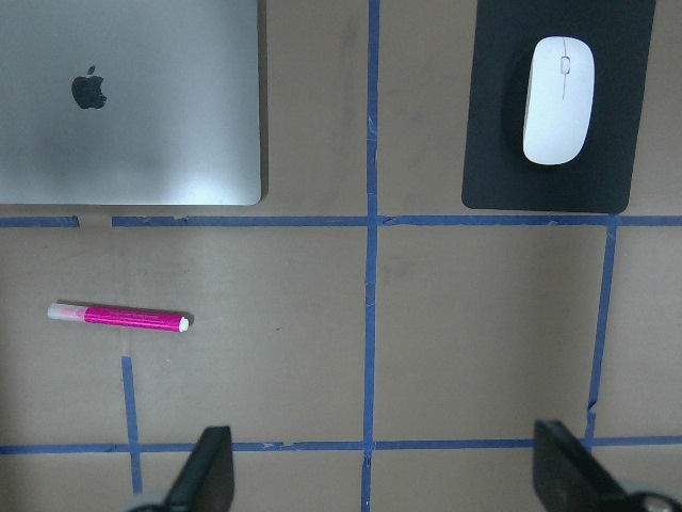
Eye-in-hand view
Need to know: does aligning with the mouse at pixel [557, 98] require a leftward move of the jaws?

Nope.

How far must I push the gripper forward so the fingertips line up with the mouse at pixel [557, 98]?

30.6 centimetres.

